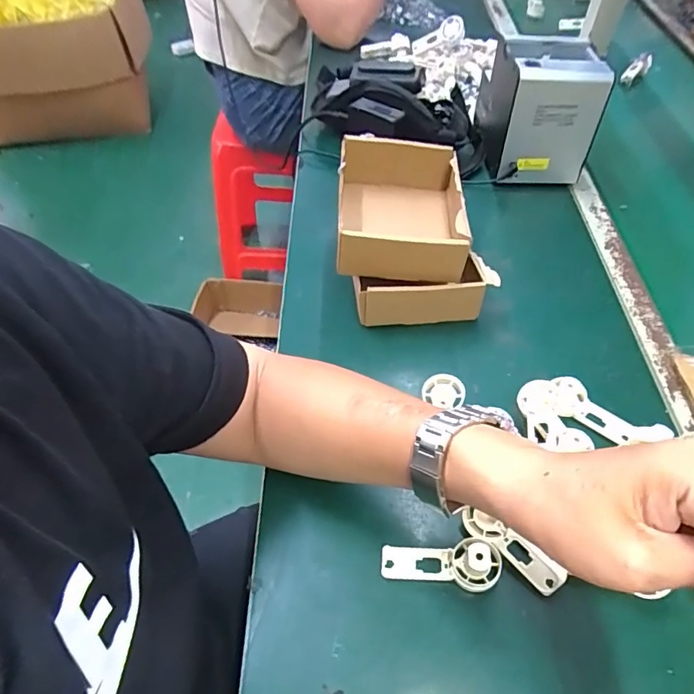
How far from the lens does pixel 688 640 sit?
1.055 feet

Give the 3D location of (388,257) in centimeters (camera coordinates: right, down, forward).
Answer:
(4.5, -8.4, 50.7)

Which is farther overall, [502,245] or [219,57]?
[219,57]

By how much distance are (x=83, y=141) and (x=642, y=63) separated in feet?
6.596

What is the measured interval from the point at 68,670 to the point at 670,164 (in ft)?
3.492

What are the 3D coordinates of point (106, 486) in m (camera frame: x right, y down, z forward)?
(-0.133, 0.080, 0.283)

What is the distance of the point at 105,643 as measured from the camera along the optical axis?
0.267m

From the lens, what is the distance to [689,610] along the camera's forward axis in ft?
1.102

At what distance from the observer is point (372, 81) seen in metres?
0.749

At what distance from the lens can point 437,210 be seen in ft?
2.026

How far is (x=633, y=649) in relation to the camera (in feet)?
1.051

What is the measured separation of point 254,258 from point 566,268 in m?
1.053

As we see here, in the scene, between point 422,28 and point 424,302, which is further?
point 422,28

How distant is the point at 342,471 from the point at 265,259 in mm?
1245

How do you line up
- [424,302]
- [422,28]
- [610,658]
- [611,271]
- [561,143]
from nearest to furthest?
1. [610,658]
2. [424,302]
3. [611,271]
4. [561,143]
5. [422,28]

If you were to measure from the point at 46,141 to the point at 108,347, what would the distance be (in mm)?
2237

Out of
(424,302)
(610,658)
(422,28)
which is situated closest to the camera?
(610,658)

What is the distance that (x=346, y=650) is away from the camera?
0.334 m

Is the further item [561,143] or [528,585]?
[561,143]

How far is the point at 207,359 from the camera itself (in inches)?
13.81

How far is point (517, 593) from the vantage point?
35.3cm

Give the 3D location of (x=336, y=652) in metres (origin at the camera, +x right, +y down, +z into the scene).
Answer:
(-0.008, 0.223, 0.334)

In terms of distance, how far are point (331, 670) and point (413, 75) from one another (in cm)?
74.3
